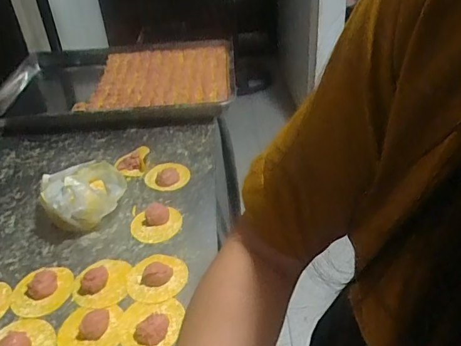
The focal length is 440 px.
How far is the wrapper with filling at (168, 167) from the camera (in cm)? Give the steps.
Edge pixels: (144, 176), (190, 176)
True size ~ 8.6 cm
Size in the image = 190 - 144 = 46 px
Distance = focal length * true size / size in the image = 440 * 8.6 / 46 = 82.3 cm
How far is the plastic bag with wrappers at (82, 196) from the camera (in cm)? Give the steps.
Edge pixels: (40, 188), (127, 188)
True size ~ 14.1 cm
Size in the image = 127 - 40 = 87 px
Distance = focal length * true size / size in the image = 440 * 14.1 / 87 = 71.3 cm
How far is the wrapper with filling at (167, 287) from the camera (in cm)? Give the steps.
Edge pixels: (128, 278), (188, 278)
True size ~ 8.5 cm
Size in the image = 188 - 128 = 60 px
Distance = focal length * true size / size in the image = 440 * 8.5 / 60 = 62.3 cm
